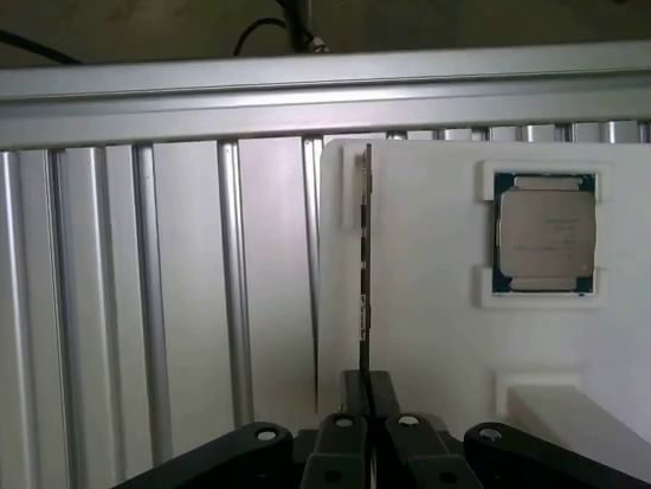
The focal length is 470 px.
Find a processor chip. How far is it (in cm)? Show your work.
Position in the image: (543, 251)
Edge pixels: (544, 174), (544, 291)
Size in the image = 291 − 174 = 117 px
Real size ≈ 5.1 cm
Depth = focal length × real size / size in the image = 470 × 5.1 / 117 = 20.5 cm
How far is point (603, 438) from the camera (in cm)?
17.7
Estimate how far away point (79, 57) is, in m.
1.064
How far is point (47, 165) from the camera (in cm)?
21.5
